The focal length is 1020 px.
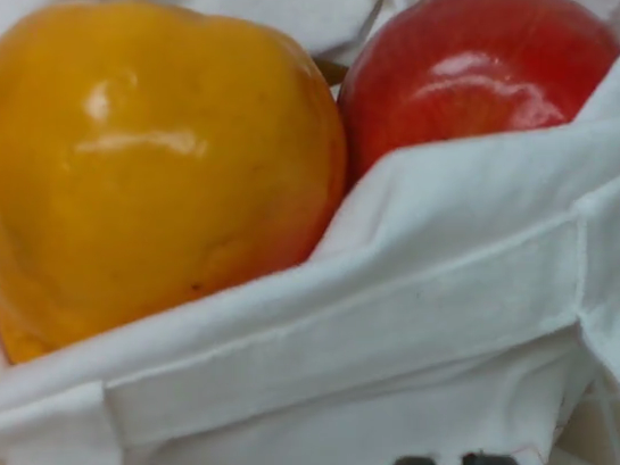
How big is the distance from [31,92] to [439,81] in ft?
0.29

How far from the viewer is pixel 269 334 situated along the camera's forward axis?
0.21 metres

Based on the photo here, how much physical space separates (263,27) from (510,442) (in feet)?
0.37

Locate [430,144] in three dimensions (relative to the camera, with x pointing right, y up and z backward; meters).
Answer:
(0.027, 0.020, -0.234)

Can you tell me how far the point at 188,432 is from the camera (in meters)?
0.22

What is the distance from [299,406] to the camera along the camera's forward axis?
23.0 centimetres

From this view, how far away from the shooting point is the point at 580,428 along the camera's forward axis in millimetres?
305

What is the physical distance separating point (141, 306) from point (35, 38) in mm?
58

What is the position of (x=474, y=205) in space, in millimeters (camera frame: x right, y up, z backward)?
(33, 6, -207)

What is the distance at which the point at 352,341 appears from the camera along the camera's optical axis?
215 mm

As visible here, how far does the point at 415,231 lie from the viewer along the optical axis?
0.671 feet

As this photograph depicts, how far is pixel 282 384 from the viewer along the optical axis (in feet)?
0.71

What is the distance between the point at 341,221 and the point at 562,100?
0.06 metres

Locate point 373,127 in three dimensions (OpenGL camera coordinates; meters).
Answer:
(0.015, 0.024, -0.240)

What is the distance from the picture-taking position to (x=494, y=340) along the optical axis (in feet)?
0.73

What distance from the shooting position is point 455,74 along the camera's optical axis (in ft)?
0.77

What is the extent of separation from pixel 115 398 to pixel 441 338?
0.07m

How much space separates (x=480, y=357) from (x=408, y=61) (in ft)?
0.23
